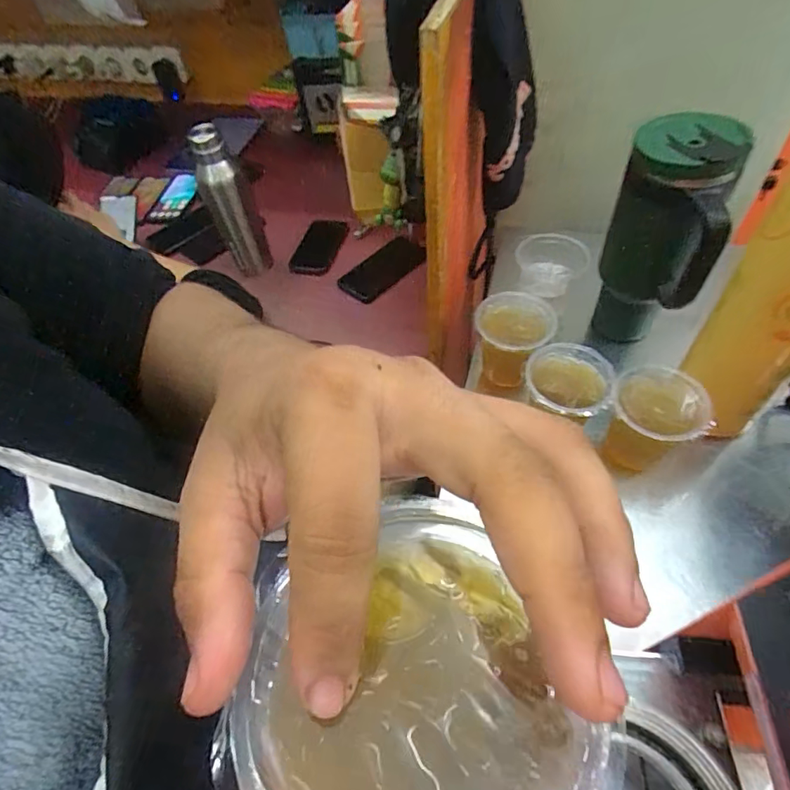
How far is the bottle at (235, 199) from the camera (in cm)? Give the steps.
Edges: (193, 126), (266, 270)
True size ≈ 26.4 cm
Size in pixels = √((266 − 193)² + (270 − 126)²) = 161 px
Focal length ≈ 500 px
Distance from the camera = focal length × true size ÷ size in pixels = 500 × 26.4 ÷ 161 = 82.0 cm
